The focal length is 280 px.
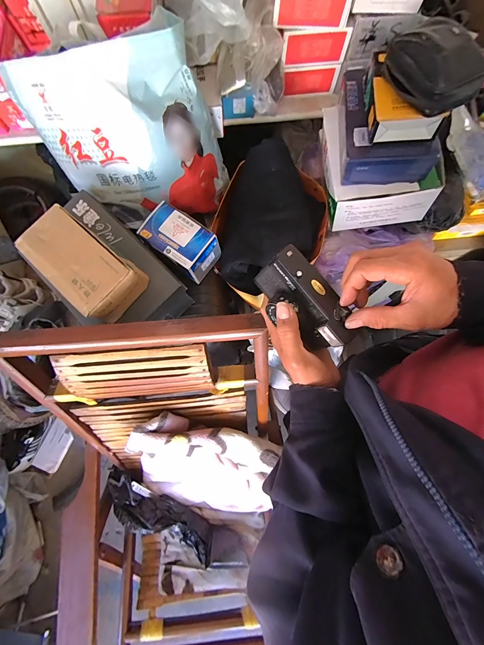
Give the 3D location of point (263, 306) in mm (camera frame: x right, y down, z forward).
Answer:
(28, -21, 371)

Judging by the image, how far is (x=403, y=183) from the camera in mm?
513

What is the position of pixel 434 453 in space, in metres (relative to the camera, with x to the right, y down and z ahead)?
(0.119, 0.081, 0.174)

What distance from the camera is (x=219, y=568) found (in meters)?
0.72

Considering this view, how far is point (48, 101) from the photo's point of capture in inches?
18.01

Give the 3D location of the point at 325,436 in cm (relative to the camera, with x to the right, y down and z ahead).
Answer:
(8.4, 11.4, 28.2)

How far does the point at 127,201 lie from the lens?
576 mm

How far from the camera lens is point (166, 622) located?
0.70 meters

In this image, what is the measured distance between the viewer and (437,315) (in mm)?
260

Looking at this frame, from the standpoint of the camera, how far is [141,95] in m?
0.45

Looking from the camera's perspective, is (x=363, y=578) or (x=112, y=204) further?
(x=112, y=204)

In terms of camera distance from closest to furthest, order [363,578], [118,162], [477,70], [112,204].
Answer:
1. [363,578]
2. [477,70]
3. [118,162]
4. [112,204]

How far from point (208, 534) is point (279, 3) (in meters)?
1.20

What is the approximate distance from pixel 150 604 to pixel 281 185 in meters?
1.08

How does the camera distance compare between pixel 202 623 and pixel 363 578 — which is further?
pixel 202 623

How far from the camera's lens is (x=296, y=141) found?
866 millimetres

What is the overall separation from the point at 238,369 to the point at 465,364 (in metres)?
0.36

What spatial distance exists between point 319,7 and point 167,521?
1181 millimetres

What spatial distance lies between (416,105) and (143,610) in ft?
3.99

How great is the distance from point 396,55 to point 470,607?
61.2 centimetres

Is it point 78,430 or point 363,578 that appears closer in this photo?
point 363,578

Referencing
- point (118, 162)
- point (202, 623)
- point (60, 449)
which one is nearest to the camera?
point (118, 162)

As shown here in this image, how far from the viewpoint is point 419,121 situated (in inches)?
17.15
